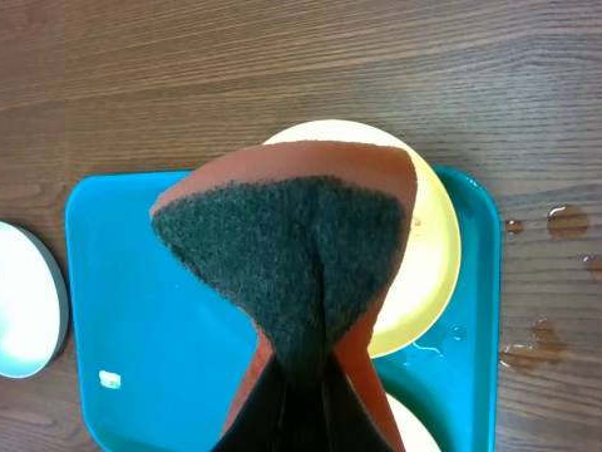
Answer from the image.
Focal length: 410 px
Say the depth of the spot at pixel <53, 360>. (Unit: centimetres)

I'd estimate 47.7 cm.

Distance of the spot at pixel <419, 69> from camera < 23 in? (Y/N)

Y

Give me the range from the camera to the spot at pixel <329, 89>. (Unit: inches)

Approximately 12.8 in.

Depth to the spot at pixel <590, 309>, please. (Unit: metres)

It's 0.278 m away.

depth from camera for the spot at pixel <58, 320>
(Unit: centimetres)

44.9 cm, roughly.

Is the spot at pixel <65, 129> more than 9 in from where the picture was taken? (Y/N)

Y

